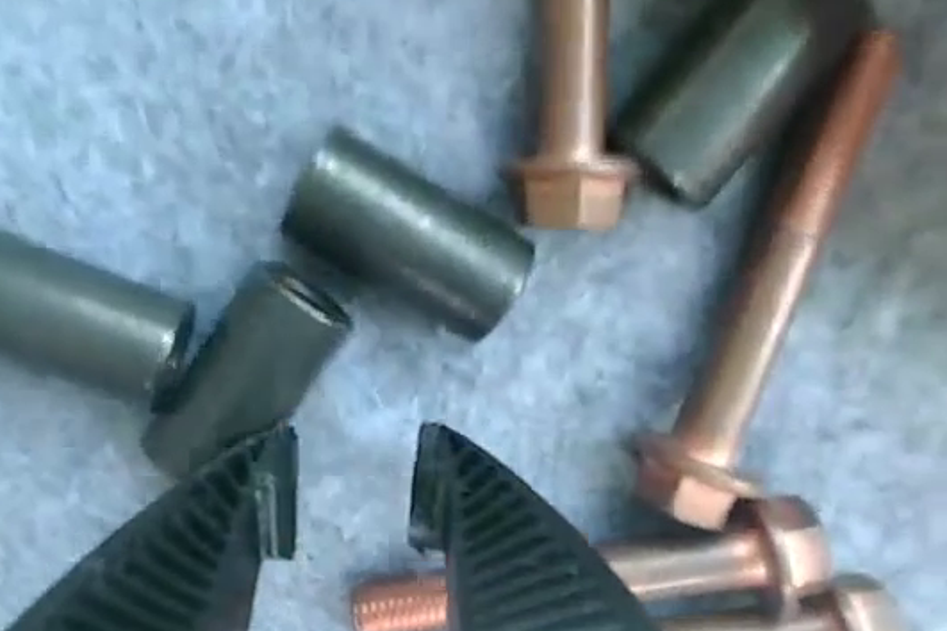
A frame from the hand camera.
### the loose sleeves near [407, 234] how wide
1.7 cm

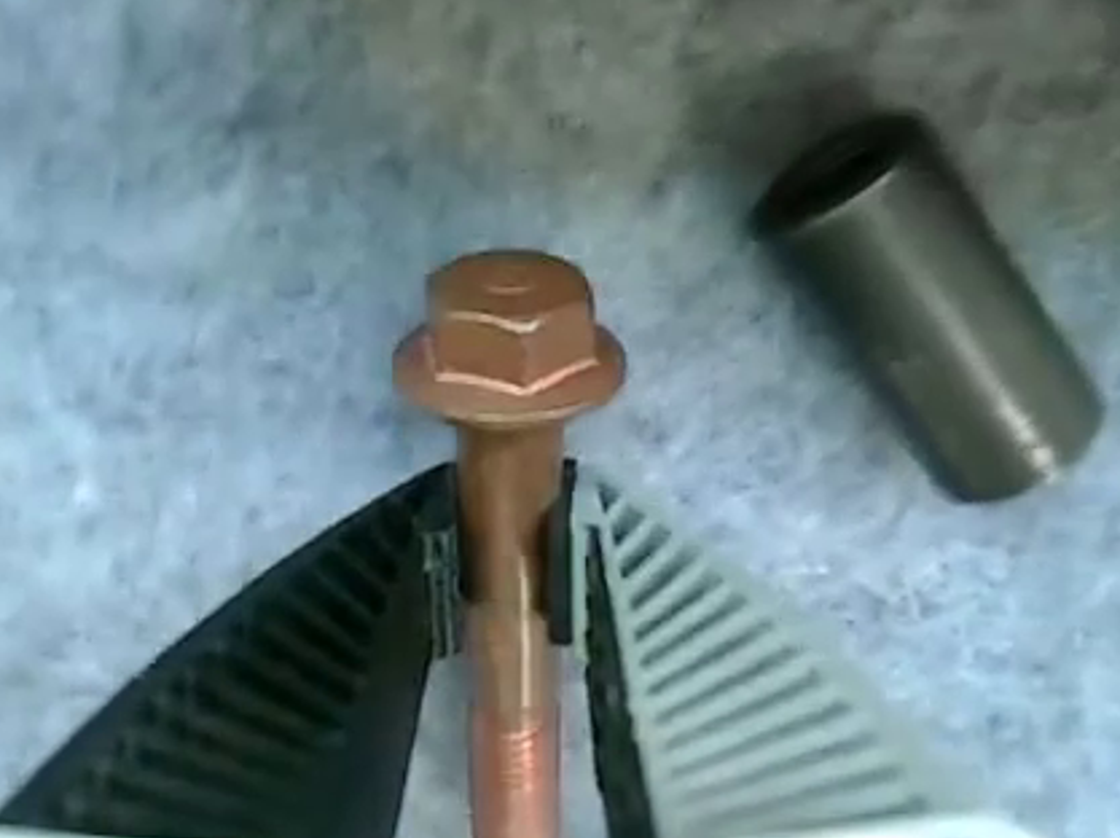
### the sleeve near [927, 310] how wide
1.6 cm

